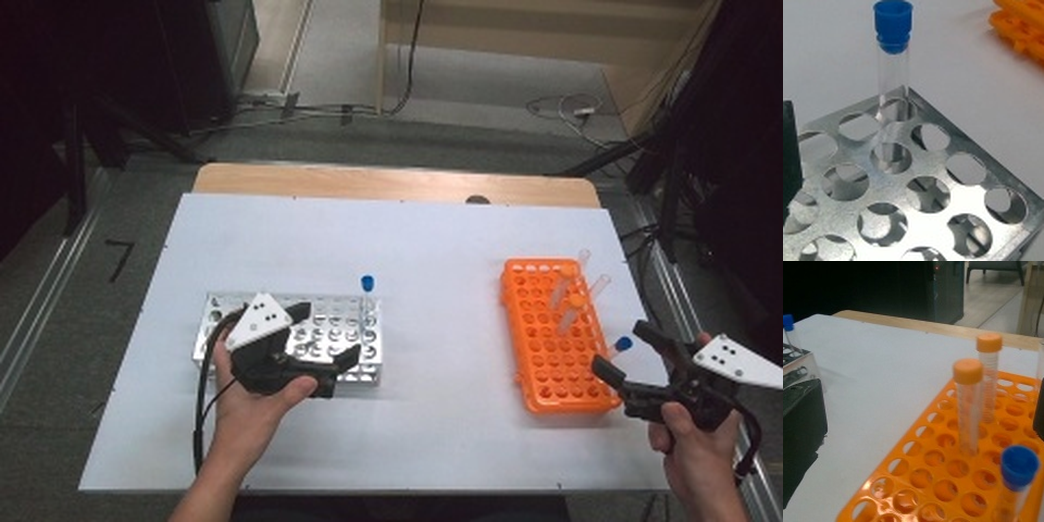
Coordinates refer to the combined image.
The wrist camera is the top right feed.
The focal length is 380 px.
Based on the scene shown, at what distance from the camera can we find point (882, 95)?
0.625ft

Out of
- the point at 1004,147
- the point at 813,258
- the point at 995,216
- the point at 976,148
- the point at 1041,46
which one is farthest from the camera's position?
the point at 1041,46

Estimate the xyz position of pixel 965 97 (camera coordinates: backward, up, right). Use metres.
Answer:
(-0.328, 0.028, 0.045)

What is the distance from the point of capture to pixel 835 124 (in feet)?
0.585

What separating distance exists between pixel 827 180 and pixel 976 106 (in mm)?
189

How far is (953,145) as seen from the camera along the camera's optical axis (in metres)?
0.182

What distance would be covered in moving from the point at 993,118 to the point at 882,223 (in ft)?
0.605

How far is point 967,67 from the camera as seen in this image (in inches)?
14.16

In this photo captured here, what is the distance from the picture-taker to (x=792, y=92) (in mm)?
299

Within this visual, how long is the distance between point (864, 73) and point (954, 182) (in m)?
0.187

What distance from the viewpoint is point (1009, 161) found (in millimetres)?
284

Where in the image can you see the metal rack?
(926, 221)

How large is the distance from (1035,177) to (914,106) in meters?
0.127

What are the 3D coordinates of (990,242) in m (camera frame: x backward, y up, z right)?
(-0.150, -0.044, 0.030)

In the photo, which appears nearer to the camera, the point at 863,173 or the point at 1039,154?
the point at 863,173

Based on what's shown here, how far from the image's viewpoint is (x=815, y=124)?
6.95 inches

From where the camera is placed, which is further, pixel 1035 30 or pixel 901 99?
pixel 1035 30

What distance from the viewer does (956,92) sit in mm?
332
